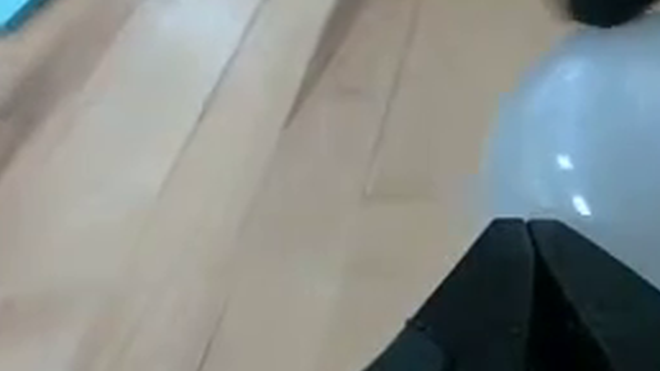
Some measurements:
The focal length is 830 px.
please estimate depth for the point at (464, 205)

Roughly 11.9 inches.

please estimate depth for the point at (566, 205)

Roughly 4.8 inches.

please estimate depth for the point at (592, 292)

Roughly 3.1 inches.

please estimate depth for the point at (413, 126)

Roughly 13.5 inches.

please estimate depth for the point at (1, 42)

Roughly 19.9 inches.

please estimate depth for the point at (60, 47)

Roughly 19.0 inches.

